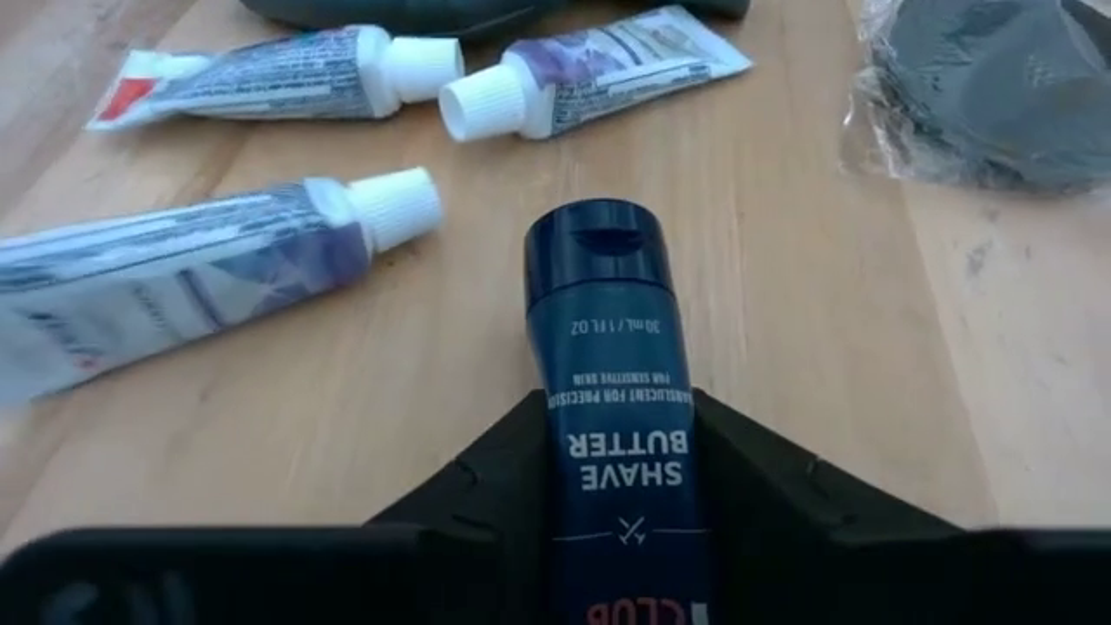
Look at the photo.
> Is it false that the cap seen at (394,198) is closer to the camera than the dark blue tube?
Yes.
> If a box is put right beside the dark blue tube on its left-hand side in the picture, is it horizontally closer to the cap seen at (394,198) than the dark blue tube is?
Yes.
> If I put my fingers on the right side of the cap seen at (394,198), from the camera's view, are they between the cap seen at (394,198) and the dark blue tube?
Yes.
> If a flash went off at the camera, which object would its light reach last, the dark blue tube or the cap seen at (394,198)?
The cap.
